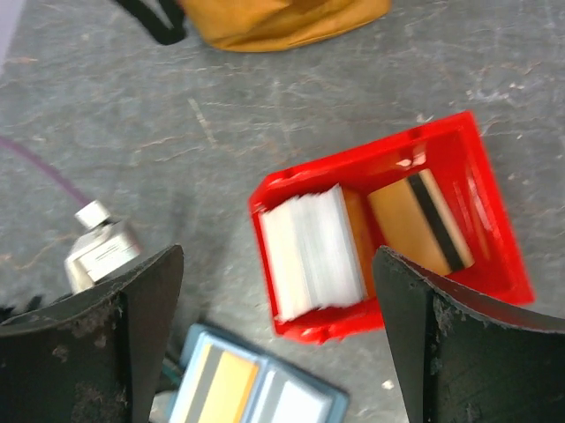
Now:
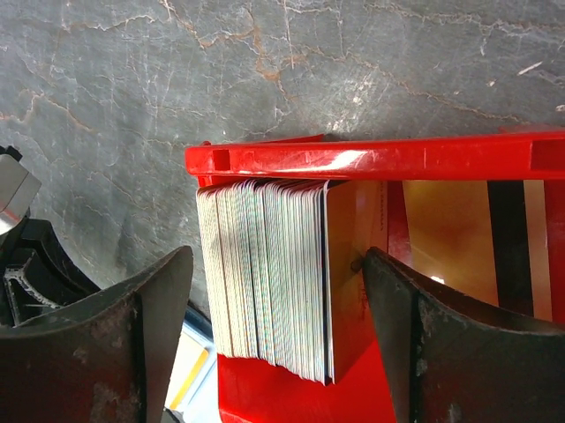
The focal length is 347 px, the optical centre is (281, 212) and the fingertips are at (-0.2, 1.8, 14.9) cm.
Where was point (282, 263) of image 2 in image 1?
[322, 238]
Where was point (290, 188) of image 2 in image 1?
[317, 192]
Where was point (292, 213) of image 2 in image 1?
[322, 206]
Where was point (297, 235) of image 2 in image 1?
[327, 218]
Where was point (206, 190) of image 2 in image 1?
[267, 210]
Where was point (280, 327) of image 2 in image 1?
[326, 277]
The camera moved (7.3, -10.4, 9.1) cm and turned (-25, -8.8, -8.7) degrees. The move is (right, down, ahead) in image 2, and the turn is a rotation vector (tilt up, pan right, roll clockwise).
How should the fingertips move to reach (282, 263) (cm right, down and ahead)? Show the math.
Match in image 1: (322, 238)
Lens distortion: small
With the camera's turn undone = (322, 238) rotated by (25, 8.8, 8.7) degrees = (390, 91)
Parallax in y = 91 - 263 = -172 px
Pixels from centre = 91 - 212 = -121 px
Depth = (focal length × move down - pixels from centre × move ahead) / parallax = (347 × (-10.4) - (-121) × 9.1) / (-172) = (-3608.8 - (-1101.1)) / (-172) = -2507.7 / (-172) = 14.6 cm
Right of the camera = (x - centre x) × depth / focal length = (282 - 281) × 14.6 / 347 = 0.0 cm
Down from the camera = (y - centre y) × depth / focal length = (263 - 212) × 14.6 / 347 = 2.1 cm
Offset = (right, down, depth) - fingertips = (0.0, 2.1, 14.6) - (-0.2, 1.8, 14.9) = (0.2, 0.3, -0.3) cm
Between the fingers? yes
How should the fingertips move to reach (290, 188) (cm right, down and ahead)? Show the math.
Match in image 1: (317, 192)
Lens distortion: small
With the camera's turn undone = (317, 192) rotated by (25, 8.8, 8.7) degrees = (397, 34)
Parallax in y = 34 - 188 = -154 px
Pixels from centre = 34 - 212 = -178 px
Depth = (focal length × move down - pixels from centre × move ahead) / parallax = (347 × (-10.4) - (-178) × 9.1) / (-154) = (-3608.8 - (-1619.8)) / (-154) = -1989 / (-154) = 12.9 cm
Right of the camera = (x - centre x) × depth / focal length = (290 - 281) × 12.9 / 347 = 0.3 cm
Down from the camera = (y - centre y) × depth / focal length = (188 - 212) × 12.9 / 347 = -0.9 cm
Offset = (right, down, depth) - fingertips = (0.3, -0.9, 12.9) - (-0.2, 1.8, 14.9) = (0.5, -2.7, -2.0) cm
Between the fingers? no
